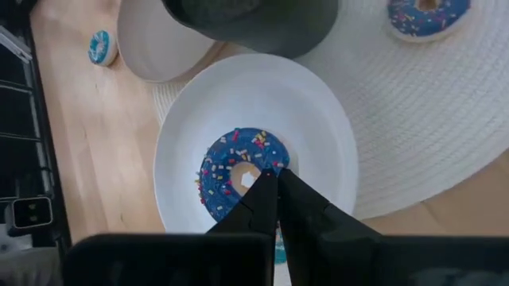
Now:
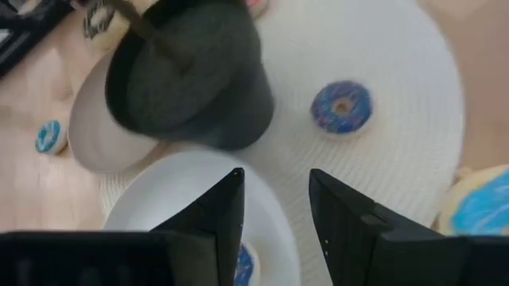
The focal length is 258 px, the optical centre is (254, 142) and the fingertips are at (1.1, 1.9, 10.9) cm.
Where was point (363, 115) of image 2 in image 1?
[456, 11]
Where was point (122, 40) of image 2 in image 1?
out of view
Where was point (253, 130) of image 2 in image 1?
[314, 33]
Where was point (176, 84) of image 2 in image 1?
out of view
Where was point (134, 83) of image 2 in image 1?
out of view
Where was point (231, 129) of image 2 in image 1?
[291, 29]
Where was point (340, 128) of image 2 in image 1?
[422, 28]
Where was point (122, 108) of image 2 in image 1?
[176, 2]
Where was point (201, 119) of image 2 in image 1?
[260, 14]
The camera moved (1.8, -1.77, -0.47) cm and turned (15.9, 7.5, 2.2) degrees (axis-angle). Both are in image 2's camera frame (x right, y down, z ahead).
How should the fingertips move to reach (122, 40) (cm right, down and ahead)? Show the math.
Same point in image 1: out of view, so can't triangulate
Depth by eye ≈ 20.4 cm
Right of the camera = (x − centre x) × depth ÷ focal length = (122 − 254) × 20.4 ÷ 258 = -10.4 cm
Down from the camera = (y − centre y) × depth ÷ focal length = (40 − 142) × 20.4 ÷ 258 = -8.1 cm
Offset = (right, down, depth) − fingertips = (-10.4, -8.1, 20.4) − (1.1, 1.9, 10.9) = (-11.5, -10.0, 9.5) cm
Would closing now pinch that exact spot? no
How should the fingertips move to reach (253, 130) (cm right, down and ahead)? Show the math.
Same point in image 1: (314, 33)
Lens distortion: small
With the camera's turn undone = (314, 33) rotated by (-15.9, -7.5, -2.2) degrees = (274, 110)
Parallax in x = 274 − 253 = 21 px
Pixels from centre = 274 − 254 = 20 px
Depth = (focal length × move right − pixels from centre × move ahead) ÷ parallax = (258 × 1.8 − 20 × (-0.47)) ÷ 21 = (464.4 − (-9.4)) ÷ 21 = 473.8 ÷ 21 = 22.6 cm
Right of the camera = (x − centre x) × depth ÷ focal length = (253 − 254) × 22.6 ÷ 258 = -0.1 cm
Down from the camera = (y − centre y) × depth ÷ focal length = (130 − 142) × 22.6 ÷ 258 = -1.1 cm
Offset = (right, down, depth) − fingertips = (-0.1, -1.1, 22.6) − (1.1, 1.9, 10.9) = (-1.2, -3.0, 11.7) cm
Would closing now pinch that exact spot? no
